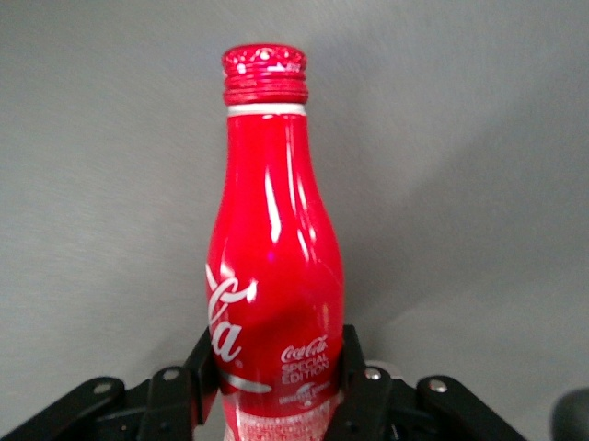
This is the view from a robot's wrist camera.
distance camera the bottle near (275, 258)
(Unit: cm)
10.1cm
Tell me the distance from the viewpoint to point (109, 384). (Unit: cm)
10.4cm
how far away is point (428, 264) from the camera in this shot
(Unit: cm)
16.8cm
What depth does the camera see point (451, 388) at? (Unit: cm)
9.7cm
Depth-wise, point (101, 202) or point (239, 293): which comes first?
Point (239, 293)
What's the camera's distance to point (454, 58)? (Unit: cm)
14.9cm
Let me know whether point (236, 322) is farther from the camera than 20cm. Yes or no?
No
